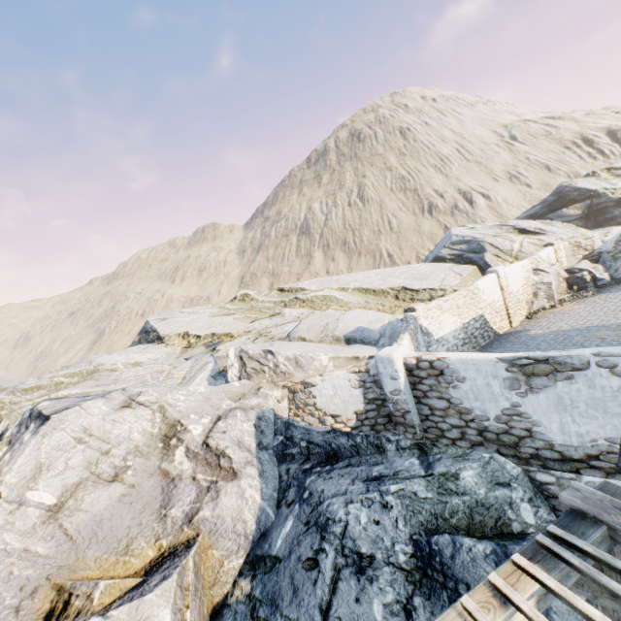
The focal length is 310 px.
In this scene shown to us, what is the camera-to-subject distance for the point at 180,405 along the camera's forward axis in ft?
24.6

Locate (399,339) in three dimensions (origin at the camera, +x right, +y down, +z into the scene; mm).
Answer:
(2815, 907, 9844)

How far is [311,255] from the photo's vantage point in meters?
61.4

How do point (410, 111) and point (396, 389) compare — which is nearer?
point (396, 389)

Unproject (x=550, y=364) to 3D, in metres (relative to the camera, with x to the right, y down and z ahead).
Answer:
(4.41, 0.99, 5.70)

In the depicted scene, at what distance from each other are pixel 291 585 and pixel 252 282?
63.8 m

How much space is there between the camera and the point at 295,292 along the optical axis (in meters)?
19.8

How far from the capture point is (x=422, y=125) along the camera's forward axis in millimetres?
70500

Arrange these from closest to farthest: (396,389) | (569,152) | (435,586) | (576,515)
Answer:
(576,515) < (435,586) < (396,389) < (569,152)

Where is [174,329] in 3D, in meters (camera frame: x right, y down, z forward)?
(-7.35, 1.02, 16.73)

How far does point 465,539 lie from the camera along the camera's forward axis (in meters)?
4.55

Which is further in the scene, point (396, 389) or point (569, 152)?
point (569, 152)

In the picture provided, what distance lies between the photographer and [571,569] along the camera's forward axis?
236 cm

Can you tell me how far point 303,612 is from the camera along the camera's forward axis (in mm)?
4281

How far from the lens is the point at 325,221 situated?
65.1m

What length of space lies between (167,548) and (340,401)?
197 inches

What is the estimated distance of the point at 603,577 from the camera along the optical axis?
2113mm

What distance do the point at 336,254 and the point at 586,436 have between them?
53.4m

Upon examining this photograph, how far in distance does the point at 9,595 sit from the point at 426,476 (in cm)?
661

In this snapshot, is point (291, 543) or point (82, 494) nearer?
point (291, 543)

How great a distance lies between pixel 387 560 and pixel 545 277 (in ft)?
61.2

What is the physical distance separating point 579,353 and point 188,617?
7.49 meters

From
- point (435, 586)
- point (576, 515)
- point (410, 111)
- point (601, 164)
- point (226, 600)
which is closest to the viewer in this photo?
point (576, 515)
